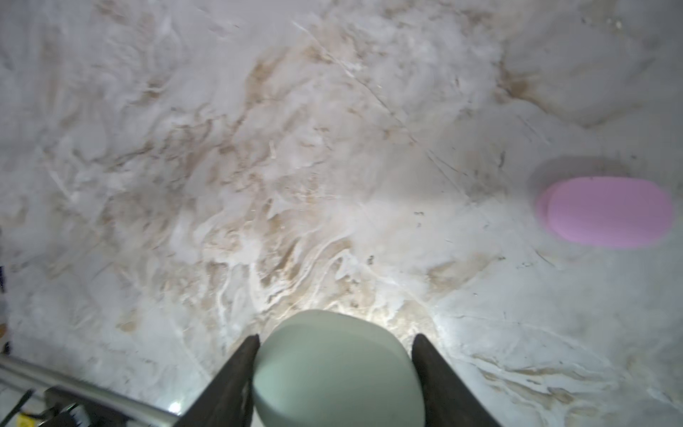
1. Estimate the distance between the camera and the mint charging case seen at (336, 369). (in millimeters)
~79 mm
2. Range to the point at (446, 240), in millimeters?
~199 mm
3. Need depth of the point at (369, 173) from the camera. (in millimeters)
~218 mm
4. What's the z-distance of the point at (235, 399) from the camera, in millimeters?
~72 mm
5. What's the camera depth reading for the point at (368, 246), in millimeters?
~221 mm
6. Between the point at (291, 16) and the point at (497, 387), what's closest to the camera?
the point at (497, 387)
